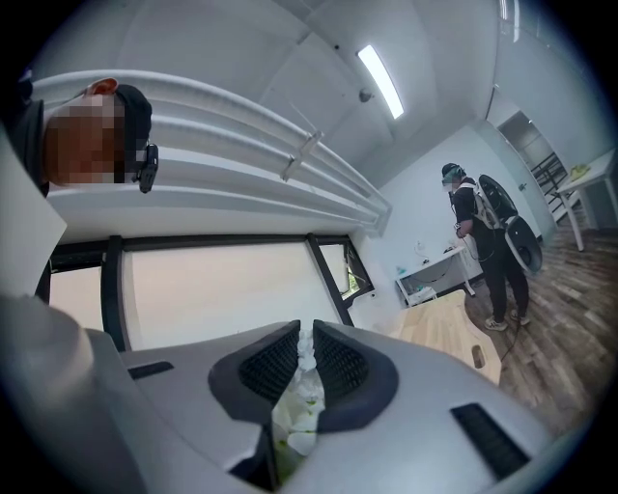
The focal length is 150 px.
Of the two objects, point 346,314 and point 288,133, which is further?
point 346,314

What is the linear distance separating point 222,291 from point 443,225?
10.150 feet

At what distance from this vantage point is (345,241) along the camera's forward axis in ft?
7.06

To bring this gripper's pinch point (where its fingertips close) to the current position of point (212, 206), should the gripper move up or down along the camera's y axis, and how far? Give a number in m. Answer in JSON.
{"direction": "up", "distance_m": 0.293}

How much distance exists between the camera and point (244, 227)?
103.1 cm

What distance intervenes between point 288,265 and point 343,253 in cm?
117.5

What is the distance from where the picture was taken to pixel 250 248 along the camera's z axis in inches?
46.59

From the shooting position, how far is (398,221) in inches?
97.79

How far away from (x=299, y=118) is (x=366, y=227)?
77.09 inches

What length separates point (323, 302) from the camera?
1.43m

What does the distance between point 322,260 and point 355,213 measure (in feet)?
3.55

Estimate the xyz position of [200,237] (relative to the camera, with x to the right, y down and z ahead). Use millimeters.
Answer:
(-745, -76, 866)

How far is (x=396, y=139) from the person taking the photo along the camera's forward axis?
88.90 inches

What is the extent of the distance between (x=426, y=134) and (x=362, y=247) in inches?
100.27

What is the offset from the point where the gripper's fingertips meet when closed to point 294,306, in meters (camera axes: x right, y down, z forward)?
(-0.120, 0.442, 1.092)

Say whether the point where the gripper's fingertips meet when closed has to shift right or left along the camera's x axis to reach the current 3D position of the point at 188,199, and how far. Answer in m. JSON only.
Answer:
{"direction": "left", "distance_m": 0.654}

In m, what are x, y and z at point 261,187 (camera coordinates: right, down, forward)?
(-0.366, -0.471, 1.041)

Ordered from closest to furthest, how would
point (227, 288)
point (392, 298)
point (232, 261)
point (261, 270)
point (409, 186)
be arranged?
point (227, 288)
point (232, 261)
point (261, 270)
point (392, 298)
point (409, 186)

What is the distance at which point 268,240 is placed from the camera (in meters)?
1.28

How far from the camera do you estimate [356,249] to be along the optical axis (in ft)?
7.13

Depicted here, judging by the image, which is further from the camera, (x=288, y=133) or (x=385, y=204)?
(x=385, y=204)

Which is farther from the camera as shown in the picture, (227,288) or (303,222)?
(303,222)

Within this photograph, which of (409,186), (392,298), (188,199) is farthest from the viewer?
(409,186)

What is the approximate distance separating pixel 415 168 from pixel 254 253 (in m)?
3.02

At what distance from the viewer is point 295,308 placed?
1.20 m

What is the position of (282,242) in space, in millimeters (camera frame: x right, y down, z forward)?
(-261, -61, 1425)

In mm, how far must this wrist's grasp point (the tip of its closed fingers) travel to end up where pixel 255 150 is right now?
929
